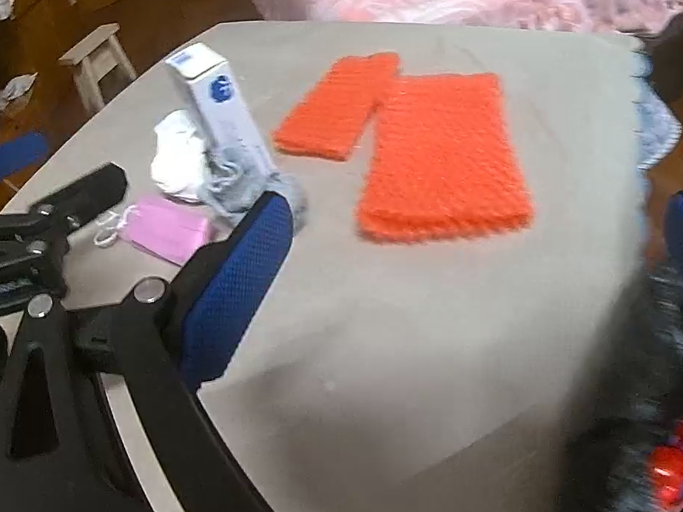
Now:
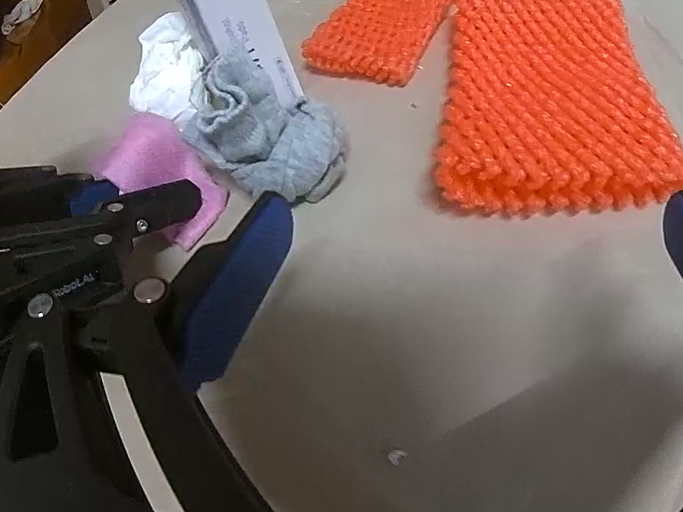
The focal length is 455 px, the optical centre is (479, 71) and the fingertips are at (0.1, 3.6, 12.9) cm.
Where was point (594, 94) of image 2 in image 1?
[468, 159]
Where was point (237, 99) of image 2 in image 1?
[235, 171]
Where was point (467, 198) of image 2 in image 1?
[378, 230]
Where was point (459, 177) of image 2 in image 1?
[372, 218]
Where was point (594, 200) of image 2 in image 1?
[461, 229]
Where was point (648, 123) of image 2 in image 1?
[501, 177]
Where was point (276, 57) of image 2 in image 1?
[255, 143]
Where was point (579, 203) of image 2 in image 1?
[452, 231]
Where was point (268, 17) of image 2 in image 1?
[248, 118]
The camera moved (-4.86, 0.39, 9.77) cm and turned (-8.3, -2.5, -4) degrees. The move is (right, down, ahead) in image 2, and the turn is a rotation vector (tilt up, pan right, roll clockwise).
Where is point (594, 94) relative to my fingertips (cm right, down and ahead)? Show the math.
Match in image 1: (468, 159)
Lens distortion: small
Corrected for the turn = (468, 159) rotated by (8.3, 2.5, 4) degrees = (484, 92)
Disparity in x = 484 − 594 = -110 px
Pixels from centre = 484 − 479 = 5 px
Depth = (focal length × move right − pixels from centre × move ahead) / disparity = (455 × (-4.86) − 5 × 9.77) / (-110) = (-2211.3 − 48.85) / (-110) = -2260.15 / (-110) = 20.5 cm
Right of the camera = (x − centre x) × depth / focal length = (594 − 479) × 20.5 / 455 = 5.2 cm
Down from the camera = (y − centre y) × depth / focal length = (94 − 71) × 20.5 / 455 = 1.0 cm
From the fingertips = (right, down, depth) − fingertips = (5.2, 1.0, 20.5) − (0.1, 3.6, 12.9) = (5.1, -2.6, 7.6) cm
Between the fingers? no
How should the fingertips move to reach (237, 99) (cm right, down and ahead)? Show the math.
Match in image 1: (235, 171)
Lens distortion: too large to triangulate
Estimated depth ≈ 15.4 cm
Right of the camera ≈ -9.1 cm
Down from the camera ≈ 1.1 cm
From the fingertips = (right, down, depth) − fingertips = (-9.1, 1.1, 15.4) − (0.1, 3.6, 12.9) = (-9.2, -2.5, 2.5) cm
Between the fingers? no
